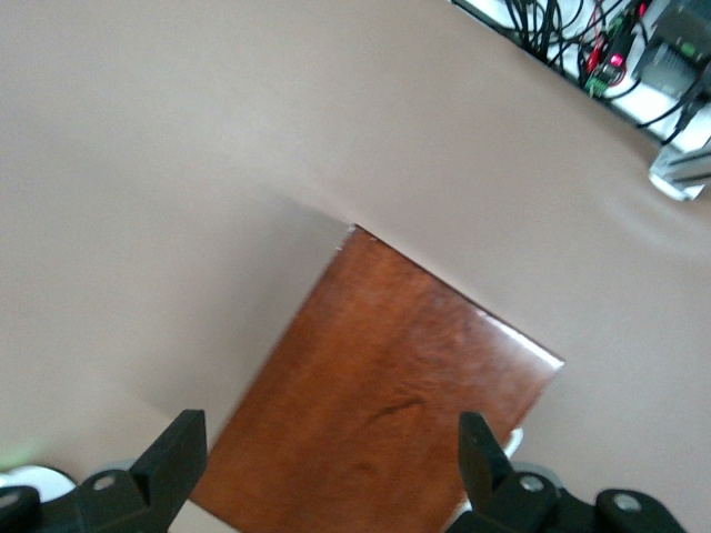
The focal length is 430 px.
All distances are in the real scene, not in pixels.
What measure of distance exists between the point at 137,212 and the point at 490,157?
0.54 meters

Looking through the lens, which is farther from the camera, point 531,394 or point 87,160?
point 87,160

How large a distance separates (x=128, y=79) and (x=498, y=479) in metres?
0.74

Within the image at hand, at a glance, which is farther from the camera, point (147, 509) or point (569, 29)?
point (569, 29)

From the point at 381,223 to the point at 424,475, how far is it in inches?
13.76

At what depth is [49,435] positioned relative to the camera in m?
0.68

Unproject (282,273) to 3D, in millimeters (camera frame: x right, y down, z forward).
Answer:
(-116, 4, 654)

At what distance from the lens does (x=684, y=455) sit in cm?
65.6

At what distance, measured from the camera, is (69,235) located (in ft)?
2.16

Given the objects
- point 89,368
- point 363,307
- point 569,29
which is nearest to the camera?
point 363,307

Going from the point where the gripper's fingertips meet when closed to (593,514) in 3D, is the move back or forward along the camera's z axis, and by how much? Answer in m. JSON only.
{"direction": "back", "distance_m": 0.065}

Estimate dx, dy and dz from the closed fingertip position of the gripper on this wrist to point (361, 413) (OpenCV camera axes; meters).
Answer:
(0.013, 0.085, 0.281)

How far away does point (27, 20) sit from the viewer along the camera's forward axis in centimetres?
64.2

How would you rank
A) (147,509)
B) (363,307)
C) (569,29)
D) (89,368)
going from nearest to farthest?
(147,509) → (363,307) → (569,29) → (89,368)

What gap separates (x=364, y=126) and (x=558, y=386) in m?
0.49

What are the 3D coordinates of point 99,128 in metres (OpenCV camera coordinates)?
(-0.394, -0.218, 0.649)

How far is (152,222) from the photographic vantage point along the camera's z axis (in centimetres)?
65.5

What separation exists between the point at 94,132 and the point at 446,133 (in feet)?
1.74

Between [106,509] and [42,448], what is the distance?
0.77 meters

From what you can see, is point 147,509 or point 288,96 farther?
point 288,96

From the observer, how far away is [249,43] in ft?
2.09

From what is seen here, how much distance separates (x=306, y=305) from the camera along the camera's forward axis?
1.447ft

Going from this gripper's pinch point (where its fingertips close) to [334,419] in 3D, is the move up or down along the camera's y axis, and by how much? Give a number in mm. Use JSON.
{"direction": "down", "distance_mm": 91}

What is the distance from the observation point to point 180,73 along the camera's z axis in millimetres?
641

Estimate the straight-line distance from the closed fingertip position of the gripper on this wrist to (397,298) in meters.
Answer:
0.28

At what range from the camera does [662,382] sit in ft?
2.13

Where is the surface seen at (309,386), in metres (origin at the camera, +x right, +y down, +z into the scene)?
(-0.051, 0.119, 0.445)
